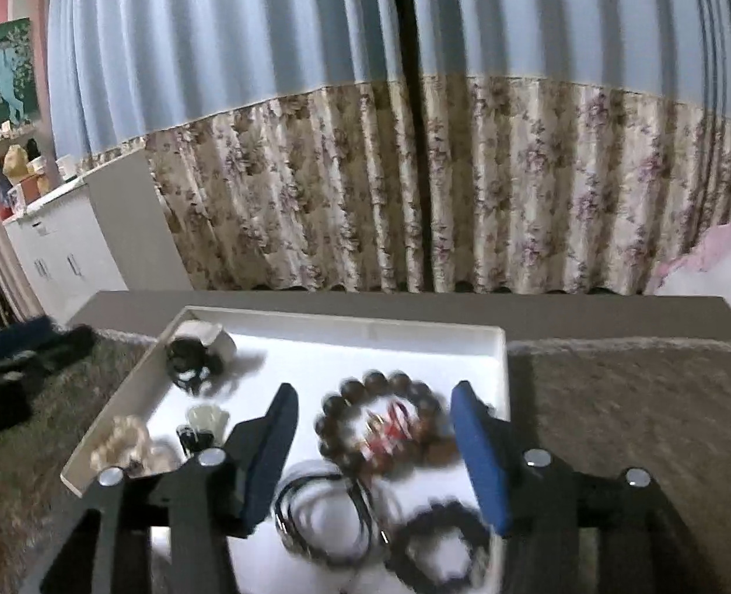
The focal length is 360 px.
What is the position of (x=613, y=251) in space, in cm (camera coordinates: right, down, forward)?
(109.1, -20.2, 130.8)

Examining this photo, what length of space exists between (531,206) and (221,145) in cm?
133.0

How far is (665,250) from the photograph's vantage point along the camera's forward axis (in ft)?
3.85

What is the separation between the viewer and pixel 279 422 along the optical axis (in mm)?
96

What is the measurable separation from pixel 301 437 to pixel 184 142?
1585 mm

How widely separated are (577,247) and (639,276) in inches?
14.64

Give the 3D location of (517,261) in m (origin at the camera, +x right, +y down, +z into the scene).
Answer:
(0.638, -0.149, 1.421)

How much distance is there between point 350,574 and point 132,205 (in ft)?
4.38

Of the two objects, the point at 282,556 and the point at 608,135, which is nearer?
the point at 282,556

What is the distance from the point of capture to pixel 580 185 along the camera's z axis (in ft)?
3.88

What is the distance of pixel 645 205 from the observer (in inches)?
43.66

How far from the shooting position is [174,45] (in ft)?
3.62

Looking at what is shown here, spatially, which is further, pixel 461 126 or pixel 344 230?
pixel 344 230

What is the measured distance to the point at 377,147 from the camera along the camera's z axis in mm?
1256

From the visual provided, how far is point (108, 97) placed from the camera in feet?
3.97

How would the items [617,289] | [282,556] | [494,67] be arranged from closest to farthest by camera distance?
[282,556] → [494,67] → [617,289]

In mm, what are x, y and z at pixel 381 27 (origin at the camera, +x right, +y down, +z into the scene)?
(49, -944, 1002)

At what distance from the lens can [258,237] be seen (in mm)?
1654

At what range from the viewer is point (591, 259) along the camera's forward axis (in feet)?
4.43

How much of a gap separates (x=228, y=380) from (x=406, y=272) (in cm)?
130.4

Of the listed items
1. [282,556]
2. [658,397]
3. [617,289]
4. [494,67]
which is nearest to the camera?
[282,556]

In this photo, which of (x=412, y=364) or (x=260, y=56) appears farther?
(x=260, y=56)

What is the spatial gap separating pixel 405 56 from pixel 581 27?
670 mm
